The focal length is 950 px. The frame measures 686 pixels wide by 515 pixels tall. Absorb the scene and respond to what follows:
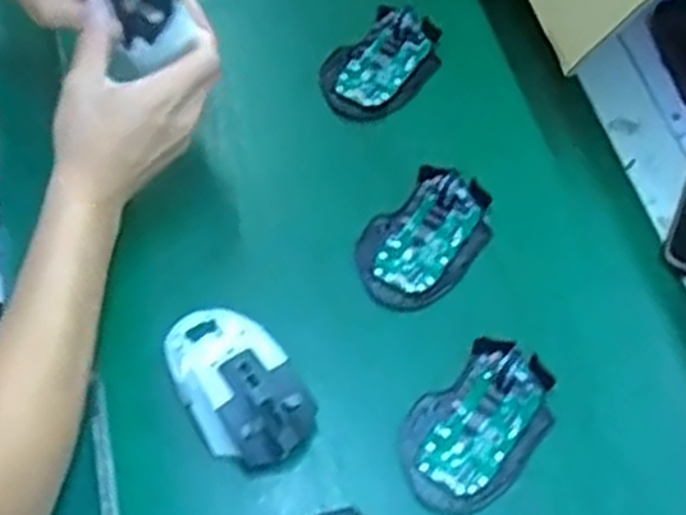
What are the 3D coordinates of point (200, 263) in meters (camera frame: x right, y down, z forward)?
(-0.097, 0.004, 0.644)

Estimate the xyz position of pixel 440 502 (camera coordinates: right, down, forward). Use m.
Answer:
(0.058, 0.146, 0.560)

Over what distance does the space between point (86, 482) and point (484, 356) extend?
25.5 centimetres

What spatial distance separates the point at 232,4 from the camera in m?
0.806

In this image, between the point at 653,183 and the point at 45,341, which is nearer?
the point at 45,341

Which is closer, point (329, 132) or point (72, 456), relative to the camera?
point (72, 456)

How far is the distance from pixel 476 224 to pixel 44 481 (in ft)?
1.087

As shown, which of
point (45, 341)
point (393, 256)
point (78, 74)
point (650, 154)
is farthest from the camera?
point (650, 154)

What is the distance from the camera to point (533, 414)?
0.587 meters

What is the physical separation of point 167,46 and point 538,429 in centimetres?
34.1

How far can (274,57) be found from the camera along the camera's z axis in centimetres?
75.9

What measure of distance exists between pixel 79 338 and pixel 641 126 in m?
0.446

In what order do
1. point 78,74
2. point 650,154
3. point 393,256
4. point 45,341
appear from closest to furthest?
1. point 45,341
2. point 78,74
3. point 393,256
4. point 650,154

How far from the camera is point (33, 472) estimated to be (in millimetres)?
512

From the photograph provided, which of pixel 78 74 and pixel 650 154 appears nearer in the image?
pixel 78 74

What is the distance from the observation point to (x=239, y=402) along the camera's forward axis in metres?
0.566

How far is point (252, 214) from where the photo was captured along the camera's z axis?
67.1 cm

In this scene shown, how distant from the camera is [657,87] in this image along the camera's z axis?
746 mm

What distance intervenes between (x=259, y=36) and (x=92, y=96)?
0.222m

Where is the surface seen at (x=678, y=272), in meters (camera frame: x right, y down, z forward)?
(0.234, 0.010, 0.652)

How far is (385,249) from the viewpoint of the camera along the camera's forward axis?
25.59 inches

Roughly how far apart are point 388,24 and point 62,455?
0.419 metres

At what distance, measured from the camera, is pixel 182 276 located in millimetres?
635
